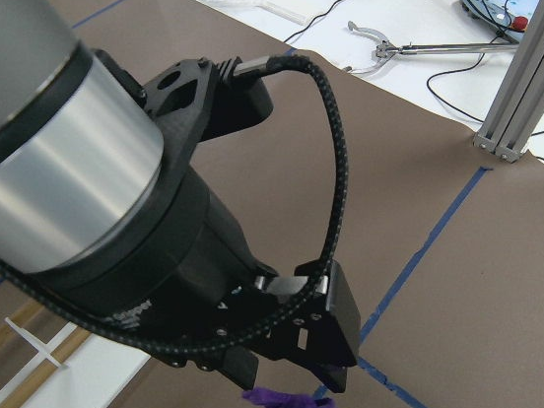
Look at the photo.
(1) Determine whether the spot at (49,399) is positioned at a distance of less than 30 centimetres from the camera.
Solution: nope
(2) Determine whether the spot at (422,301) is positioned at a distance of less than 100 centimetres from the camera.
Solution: yep
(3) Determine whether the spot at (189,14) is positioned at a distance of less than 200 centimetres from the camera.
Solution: yep
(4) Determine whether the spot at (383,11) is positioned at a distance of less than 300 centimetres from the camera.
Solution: yep
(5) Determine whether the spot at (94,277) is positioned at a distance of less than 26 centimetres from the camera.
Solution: yep
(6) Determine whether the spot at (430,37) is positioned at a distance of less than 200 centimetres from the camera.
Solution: yep
